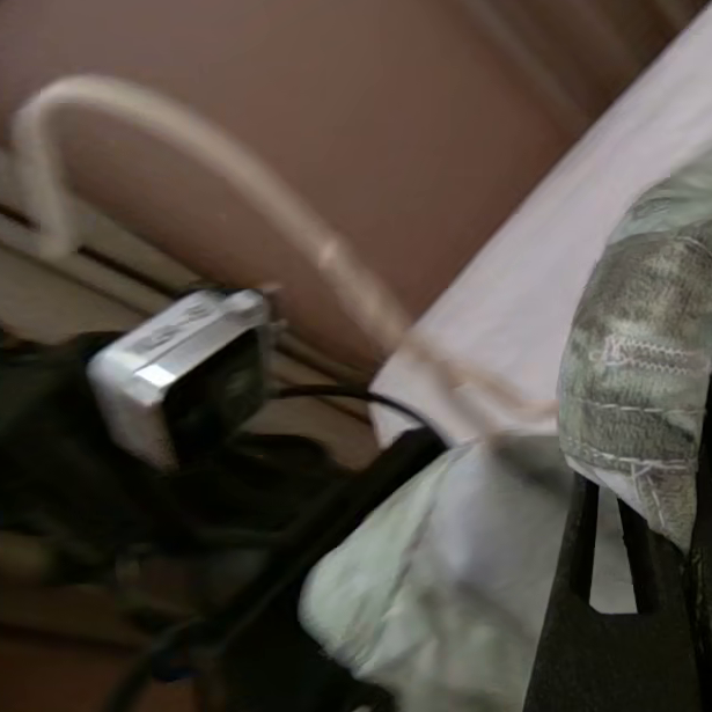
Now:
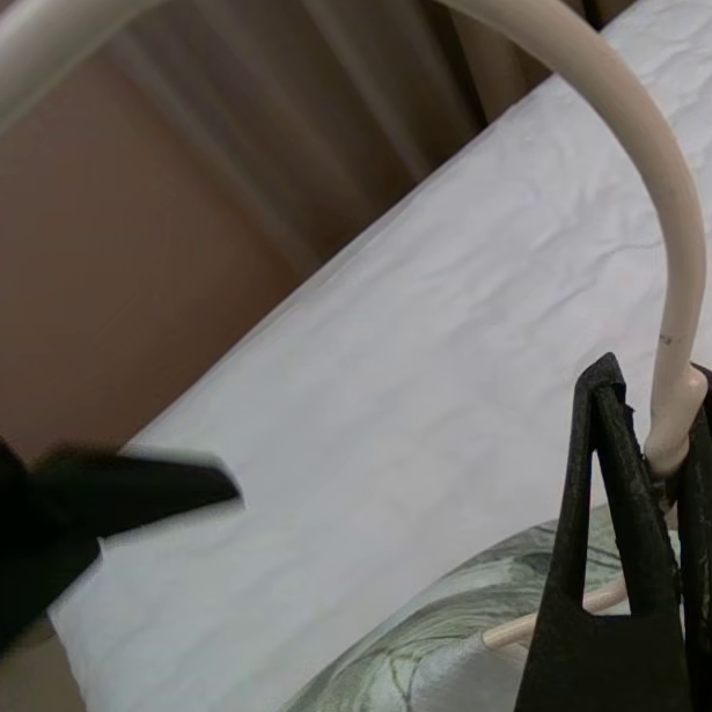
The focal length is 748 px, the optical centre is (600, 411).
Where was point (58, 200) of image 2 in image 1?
[389, 109]
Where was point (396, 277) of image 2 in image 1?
[645, 135]
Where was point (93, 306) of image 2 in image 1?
[421, 201]
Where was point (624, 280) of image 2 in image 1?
out of view
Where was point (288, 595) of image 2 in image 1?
[542, 429]
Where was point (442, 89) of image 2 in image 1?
out of view
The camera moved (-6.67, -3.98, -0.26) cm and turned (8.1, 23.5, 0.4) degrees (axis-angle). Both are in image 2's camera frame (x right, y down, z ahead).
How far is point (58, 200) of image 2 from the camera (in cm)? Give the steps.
Match in image 1: (389, 109)
Lens distortion: too large to triangulate
Estimated depth ≈ 126.1 cm
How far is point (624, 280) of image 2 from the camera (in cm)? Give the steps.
Match in image 1: out of view, so can't triangulate
Estimated depth ≈ 69.8 cm
